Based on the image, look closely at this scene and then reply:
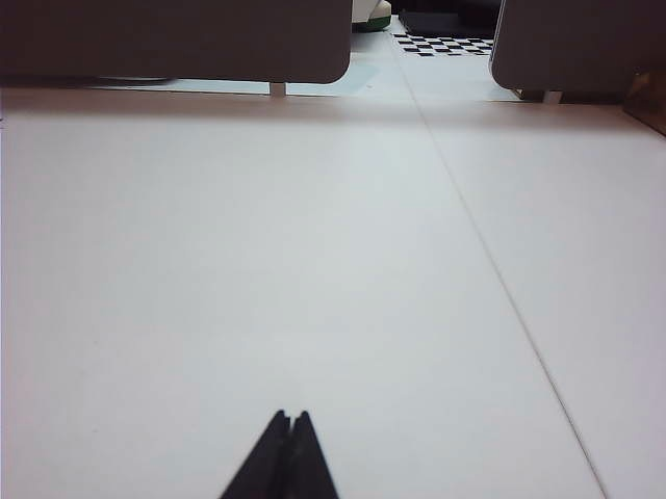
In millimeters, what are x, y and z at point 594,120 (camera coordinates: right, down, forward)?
(349, -175, 650)

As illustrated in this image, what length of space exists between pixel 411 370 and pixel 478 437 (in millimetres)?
51

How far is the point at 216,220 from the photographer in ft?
1.323

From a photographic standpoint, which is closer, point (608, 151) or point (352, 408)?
point (352, 408)

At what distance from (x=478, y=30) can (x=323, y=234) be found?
0.908 meters

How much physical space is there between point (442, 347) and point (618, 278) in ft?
0.544

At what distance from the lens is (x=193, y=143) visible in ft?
1.754

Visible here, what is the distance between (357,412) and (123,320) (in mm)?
160

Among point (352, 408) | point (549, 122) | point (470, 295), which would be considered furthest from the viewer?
point (549, 122)

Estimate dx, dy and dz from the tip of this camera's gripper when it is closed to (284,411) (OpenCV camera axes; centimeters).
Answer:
(-2.0, 4.9, 15.6)

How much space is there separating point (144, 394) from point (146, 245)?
0.478 feet

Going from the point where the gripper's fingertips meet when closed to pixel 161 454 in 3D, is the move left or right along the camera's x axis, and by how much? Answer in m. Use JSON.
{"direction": "left", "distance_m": 0.076}

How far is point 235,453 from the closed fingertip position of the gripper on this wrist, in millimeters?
154

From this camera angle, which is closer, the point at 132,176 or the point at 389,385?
the point at 389,385

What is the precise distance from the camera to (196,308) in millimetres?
314

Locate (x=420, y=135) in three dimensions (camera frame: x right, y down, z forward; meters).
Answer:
(0.101, -0.138, 0.582)

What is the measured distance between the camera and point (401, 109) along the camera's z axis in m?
0.657

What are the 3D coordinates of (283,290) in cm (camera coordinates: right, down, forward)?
(-3.9, 3.0, 33.2)

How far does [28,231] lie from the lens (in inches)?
14.93

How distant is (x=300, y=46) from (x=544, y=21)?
323 millimetres

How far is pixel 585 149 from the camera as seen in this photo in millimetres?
564

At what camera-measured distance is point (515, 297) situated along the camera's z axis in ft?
1.100

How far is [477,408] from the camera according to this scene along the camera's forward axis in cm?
25.8

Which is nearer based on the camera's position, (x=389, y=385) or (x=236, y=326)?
(x=389, y=385)

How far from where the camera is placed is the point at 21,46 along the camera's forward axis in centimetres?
62.7

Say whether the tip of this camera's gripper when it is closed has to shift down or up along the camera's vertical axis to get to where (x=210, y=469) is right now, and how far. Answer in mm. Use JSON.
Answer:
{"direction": "down", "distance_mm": 67}

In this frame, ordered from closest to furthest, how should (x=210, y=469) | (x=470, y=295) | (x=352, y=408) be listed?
(x=210, y=469) < (x=352, y=408) < (x=470, y=295)
